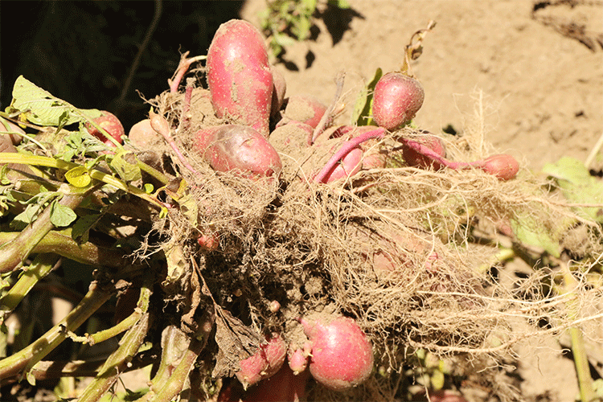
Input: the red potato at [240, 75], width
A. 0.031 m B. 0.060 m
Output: B
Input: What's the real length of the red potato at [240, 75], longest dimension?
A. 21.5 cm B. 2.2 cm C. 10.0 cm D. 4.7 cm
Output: C
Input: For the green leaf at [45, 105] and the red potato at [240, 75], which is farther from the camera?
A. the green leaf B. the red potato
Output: B
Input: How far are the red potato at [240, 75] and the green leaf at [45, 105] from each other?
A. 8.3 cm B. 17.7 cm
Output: B
